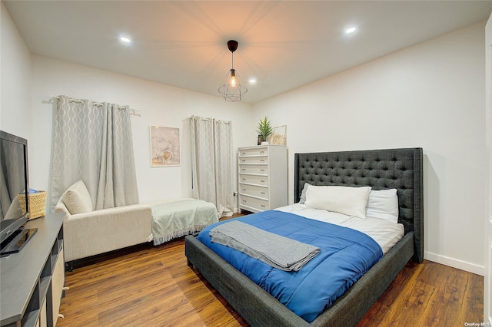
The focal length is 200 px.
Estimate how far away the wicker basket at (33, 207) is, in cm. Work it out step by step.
Opposite edges: (29, 192), (29, 219)
Actual span ≈ 24.4 cm
Span in the image = 219 − 192 = 27 px
Distance = focal length × actual span / span in the image = 200 × 24.4 / 27 = 180.7 cm
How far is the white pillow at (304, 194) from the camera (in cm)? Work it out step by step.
Opposite edges: (307, 182), (301, 203)
Actual span ≈ 34.8 cm
Span in the image = √((307 − 301)² + (203 − 182)²) = 22 px
Distance = focal length × actual span / span in the image = 200 × 34.8 / 22 = 316.4 cm
